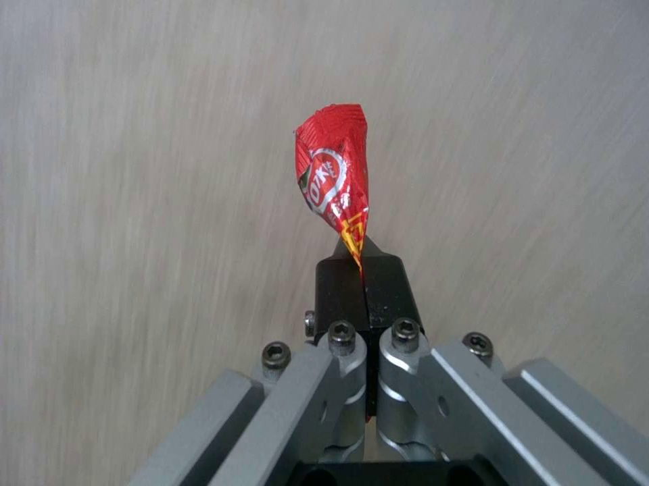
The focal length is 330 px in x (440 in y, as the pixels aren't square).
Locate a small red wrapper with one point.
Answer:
(334, 171)

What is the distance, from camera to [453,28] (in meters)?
0.284

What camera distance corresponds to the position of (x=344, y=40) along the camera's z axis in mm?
278

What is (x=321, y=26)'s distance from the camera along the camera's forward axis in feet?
0.915
